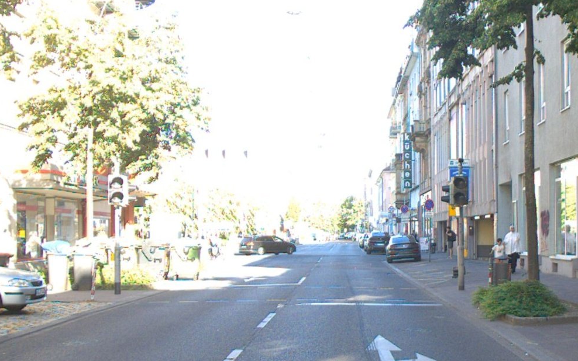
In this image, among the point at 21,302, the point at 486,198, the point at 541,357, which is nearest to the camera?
the point at 541,357

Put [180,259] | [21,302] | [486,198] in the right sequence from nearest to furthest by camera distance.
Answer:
1. [21,302]
2. [180,259]
3. [486,198]

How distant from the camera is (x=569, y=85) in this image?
89.0 ft

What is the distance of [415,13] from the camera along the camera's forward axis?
18.1 meters

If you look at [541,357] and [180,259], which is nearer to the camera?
[541,357]

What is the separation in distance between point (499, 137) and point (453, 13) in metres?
21.6

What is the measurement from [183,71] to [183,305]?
2045cm

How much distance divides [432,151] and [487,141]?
83.1 feet

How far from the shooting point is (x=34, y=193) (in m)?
38.9

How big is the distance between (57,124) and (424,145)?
45.7 metres

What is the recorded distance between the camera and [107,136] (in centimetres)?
2877

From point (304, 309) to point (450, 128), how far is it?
4000 cm

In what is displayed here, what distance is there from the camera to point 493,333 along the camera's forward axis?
1432cm

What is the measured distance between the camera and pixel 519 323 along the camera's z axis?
49.0ft

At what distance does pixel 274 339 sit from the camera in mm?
13446

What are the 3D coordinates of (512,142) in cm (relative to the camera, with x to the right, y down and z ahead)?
(849, -137, 3547)

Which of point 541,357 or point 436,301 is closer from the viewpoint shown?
point 541,357

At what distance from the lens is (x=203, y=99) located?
133 ft

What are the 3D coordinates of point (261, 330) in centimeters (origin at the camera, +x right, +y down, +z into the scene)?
(-43, 225, 1487)

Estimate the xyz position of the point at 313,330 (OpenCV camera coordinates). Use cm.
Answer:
(38, 225, 1475)

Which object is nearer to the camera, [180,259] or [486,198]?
[180,259]

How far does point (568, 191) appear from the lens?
27431 mm

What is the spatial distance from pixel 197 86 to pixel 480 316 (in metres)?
25.3
